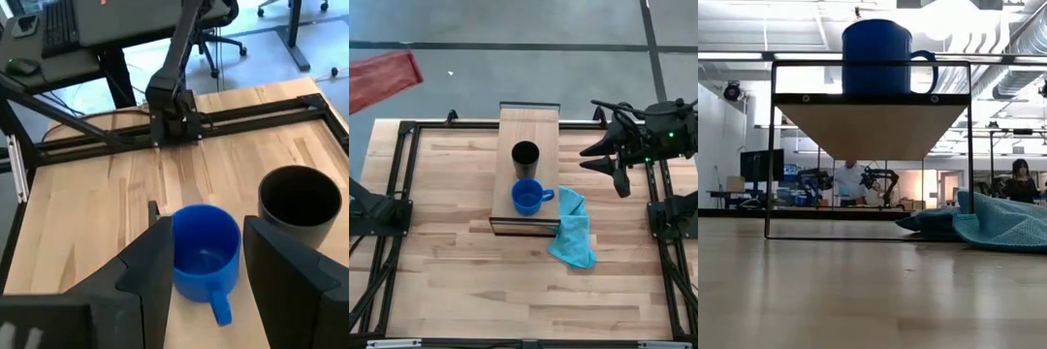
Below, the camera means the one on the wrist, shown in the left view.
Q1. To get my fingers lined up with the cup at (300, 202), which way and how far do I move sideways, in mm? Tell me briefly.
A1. Laterally, the cup at (300, 202) lies away from the gripper tips by 117mm to the right.

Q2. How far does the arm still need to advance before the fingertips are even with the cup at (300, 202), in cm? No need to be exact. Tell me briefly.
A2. Along the tool axis, the cup at (300, 202) sits beyond the tool tip by 21cm.

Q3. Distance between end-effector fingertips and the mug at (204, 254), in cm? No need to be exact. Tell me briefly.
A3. The straight-line distance between the gripper tips and the mug at (204, 254) is 30cm.

